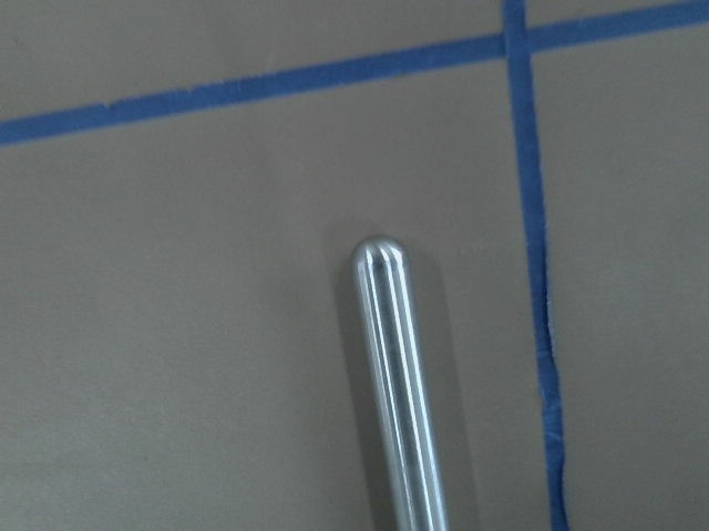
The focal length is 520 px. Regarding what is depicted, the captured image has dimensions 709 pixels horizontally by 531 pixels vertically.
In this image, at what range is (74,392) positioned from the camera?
0.24m

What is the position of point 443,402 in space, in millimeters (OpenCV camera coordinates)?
(42, 63, 243)

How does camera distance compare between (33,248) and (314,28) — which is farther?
(33,248)

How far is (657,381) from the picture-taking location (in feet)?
0.79

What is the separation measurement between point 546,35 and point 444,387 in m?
0.16

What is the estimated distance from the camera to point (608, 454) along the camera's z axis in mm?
251

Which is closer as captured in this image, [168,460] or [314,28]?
[314,28]

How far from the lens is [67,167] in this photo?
21.5 centimetres

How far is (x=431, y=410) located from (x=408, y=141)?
0.12 meters

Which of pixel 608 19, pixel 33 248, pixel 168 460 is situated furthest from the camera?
pixel 168 460

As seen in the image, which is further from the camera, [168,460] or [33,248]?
[168,460]

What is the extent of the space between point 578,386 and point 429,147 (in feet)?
0.43

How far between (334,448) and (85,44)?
20.6 centimetres

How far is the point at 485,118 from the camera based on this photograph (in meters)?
0.21

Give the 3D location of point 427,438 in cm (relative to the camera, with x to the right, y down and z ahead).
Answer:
(3.2, 7.5, 22.8)

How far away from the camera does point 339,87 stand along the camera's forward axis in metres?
0.21

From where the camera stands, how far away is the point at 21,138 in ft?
0.69

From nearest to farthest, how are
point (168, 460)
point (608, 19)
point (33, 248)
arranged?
point (608, 19)
point (33, 248)
point (168, 460)

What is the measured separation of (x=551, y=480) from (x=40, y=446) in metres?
0.25

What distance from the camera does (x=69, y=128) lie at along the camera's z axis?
211mm

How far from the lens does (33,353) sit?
0.774 ft

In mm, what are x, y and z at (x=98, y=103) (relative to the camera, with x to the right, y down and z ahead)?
(-104, -67, 208)
